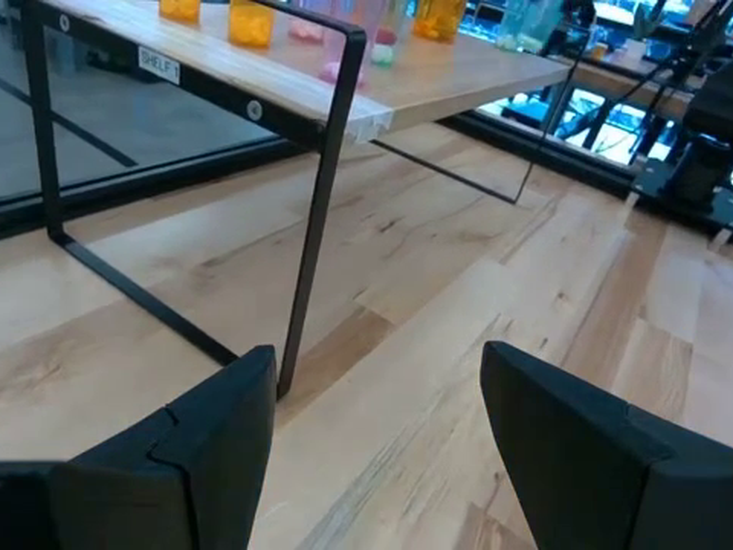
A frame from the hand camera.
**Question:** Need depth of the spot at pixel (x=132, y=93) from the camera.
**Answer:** 2780mm.

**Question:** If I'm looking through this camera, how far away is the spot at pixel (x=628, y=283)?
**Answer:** 472mm.

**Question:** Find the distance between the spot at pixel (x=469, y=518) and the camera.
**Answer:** 230mm.

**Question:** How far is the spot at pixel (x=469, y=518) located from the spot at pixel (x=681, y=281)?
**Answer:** 393mm.

